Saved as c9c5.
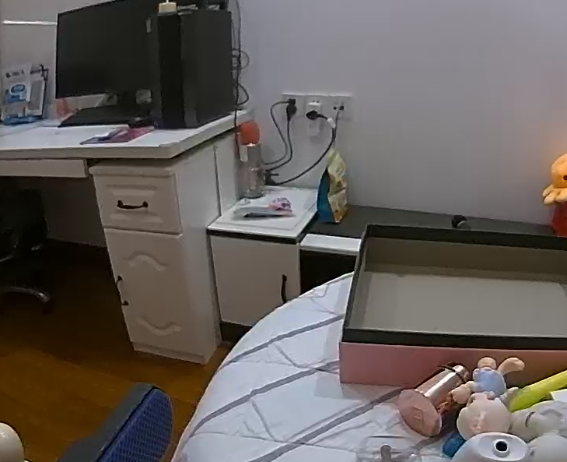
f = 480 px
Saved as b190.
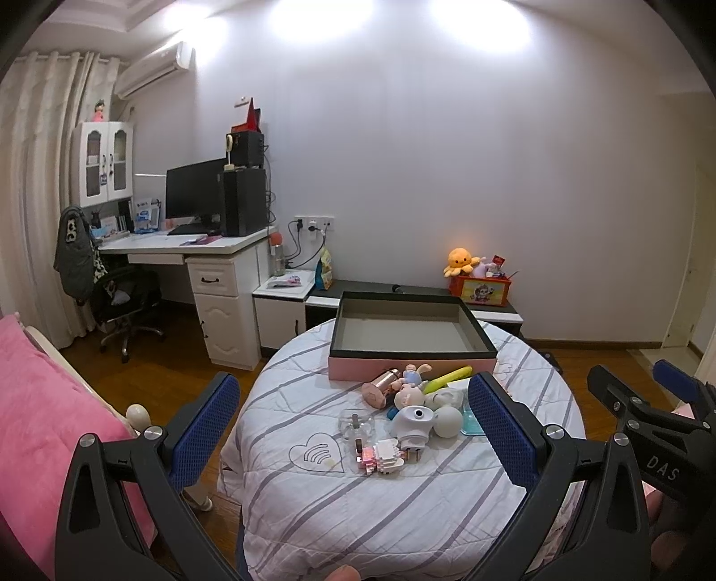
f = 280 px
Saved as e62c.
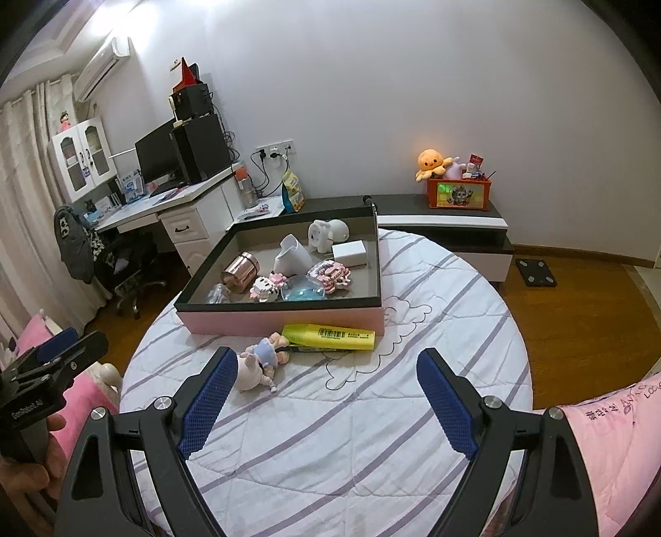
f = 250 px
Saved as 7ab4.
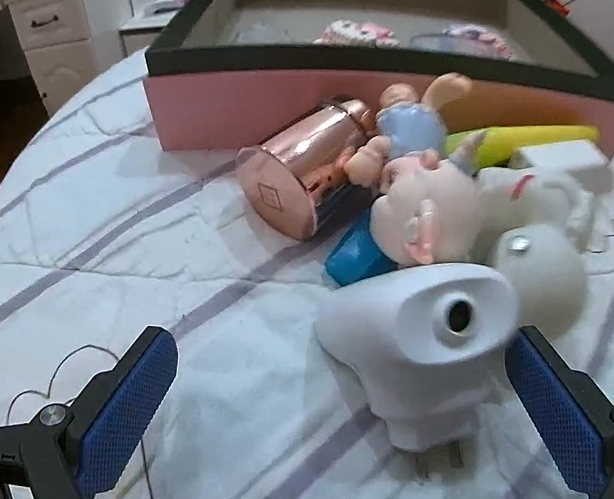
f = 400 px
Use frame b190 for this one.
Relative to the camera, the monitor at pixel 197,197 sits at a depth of 148 cm.
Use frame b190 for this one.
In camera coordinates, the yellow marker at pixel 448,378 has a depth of 38 cm.
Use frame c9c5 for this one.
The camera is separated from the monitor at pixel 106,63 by 164 cm.
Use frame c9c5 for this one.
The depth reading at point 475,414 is 30 cm.
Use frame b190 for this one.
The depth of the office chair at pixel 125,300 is 132 cm.
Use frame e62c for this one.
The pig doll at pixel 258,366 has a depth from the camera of 25 cm.
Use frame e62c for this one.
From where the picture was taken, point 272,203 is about 146 cm away.
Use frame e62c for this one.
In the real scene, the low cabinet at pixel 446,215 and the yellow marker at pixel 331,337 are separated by 106 cm, point to point.
